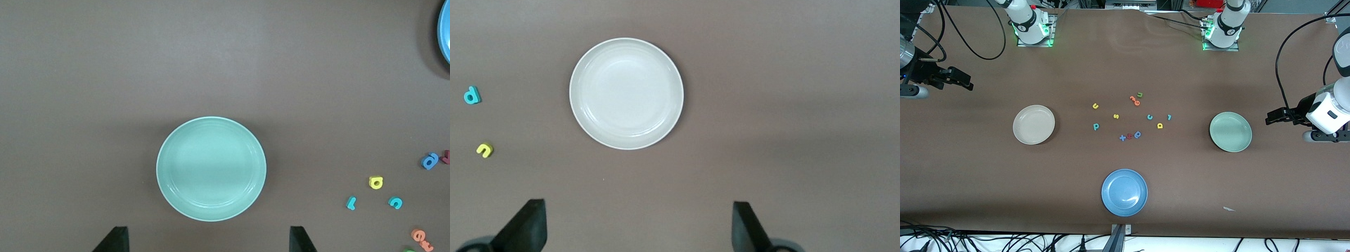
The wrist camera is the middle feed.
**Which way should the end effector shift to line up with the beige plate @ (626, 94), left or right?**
left

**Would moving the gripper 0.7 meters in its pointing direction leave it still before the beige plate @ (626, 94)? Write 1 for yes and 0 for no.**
0

